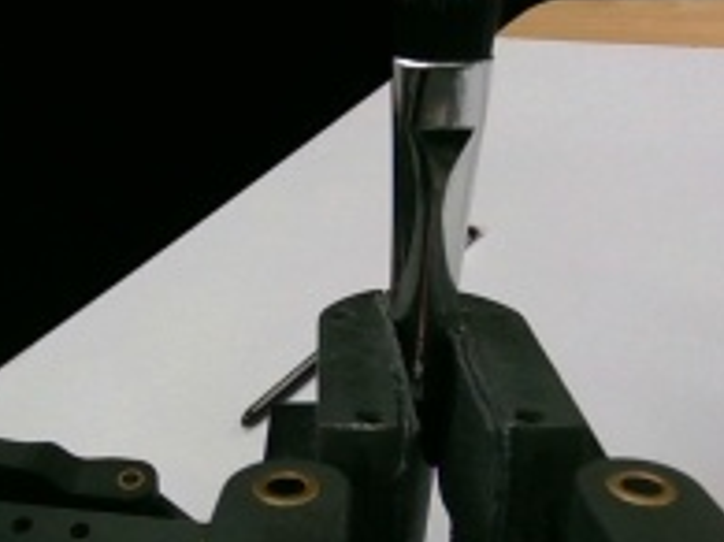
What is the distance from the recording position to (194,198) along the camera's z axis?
1.260m

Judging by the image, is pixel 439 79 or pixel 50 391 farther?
pixel 50 391

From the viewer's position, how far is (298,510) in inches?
2.56

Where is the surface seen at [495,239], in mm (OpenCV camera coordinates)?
(64, -15, 392)

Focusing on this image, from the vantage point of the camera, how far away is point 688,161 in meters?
0.380

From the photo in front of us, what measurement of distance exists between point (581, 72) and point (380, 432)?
45.0 centimetres

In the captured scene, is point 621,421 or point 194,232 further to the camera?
point 194,232

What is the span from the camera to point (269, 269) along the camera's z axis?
45.1 centimetres

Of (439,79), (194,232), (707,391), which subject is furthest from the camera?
(194,232)

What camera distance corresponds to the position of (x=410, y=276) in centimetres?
9.8

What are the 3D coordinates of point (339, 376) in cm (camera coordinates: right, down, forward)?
(-0.2, 1.1, 8.6)

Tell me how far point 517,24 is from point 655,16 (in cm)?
11.2

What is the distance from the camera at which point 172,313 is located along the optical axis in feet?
1.491

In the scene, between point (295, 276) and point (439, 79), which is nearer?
point (439, 79)

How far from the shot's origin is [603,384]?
29.5cm

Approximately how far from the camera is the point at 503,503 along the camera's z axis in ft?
0.250

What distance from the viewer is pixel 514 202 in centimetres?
41.0

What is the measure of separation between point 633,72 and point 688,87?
42mm

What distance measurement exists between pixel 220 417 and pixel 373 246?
0.123 metres

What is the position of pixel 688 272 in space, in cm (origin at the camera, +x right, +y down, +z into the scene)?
(12.9, 0.1, 32.3)

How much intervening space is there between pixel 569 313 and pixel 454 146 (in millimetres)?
254

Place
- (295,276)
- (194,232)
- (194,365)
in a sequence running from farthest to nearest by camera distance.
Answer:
(194,232) → (295,276) → (194,365)

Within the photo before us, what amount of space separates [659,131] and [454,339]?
1.150ft
